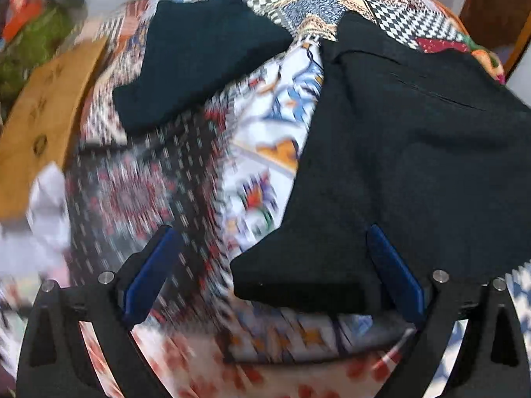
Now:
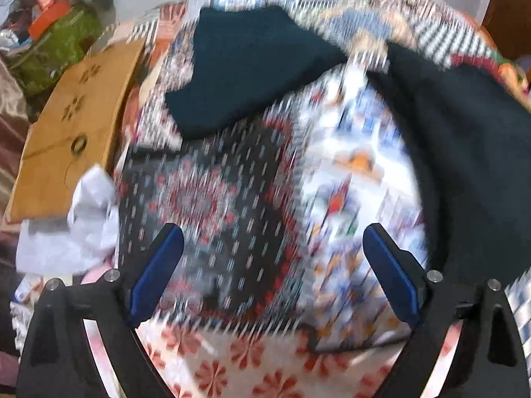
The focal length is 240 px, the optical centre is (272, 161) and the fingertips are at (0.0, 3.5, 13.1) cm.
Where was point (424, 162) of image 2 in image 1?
[347, 149]
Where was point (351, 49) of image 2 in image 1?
[297, 34]
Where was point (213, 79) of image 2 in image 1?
[159, 73]
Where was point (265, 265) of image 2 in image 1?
[191, 263]
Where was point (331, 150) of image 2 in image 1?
[255, 140]
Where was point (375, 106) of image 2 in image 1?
[308, 91]
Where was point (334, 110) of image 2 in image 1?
[265, 98]
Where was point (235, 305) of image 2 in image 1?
[169, 304]
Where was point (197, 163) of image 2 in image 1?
[137, 158]
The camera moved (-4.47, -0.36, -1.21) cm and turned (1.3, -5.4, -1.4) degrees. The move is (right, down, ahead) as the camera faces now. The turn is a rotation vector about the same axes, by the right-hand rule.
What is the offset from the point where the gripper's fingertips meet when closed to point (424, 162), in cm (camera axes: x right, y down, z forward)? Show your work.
Same point in image 1: (347, 149)
Lens distortion: too large to triangulate
Depth ~ 15.4 cm
Right of the camera ~ 11.4 cm
Down from the camera ~ 0.1 cm
From the fingertips = (right, down, depth) - fingertips = (11.4, 0.1, 15.4) - (0.0, 3.5, 13.1) = (11.4, -3.4, 2.3) cm
Between the fingers? no
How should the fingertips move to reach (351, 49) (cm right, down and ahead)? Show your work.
Same point in image 1: (297, 34)
Lens distortion: too large to triangulate
Depth ~ 28.7 cm
Right of the camera ~ 10.7 cm
Down from the camera ~ -15.2 cm
From the fingertips = (right, down, depth) - fingertips = (10.7, -15.2, 28.7) - (0.0, 3.5, 13.1) = (10.7, -18.7, 15.6) cm
Between the fingers? no
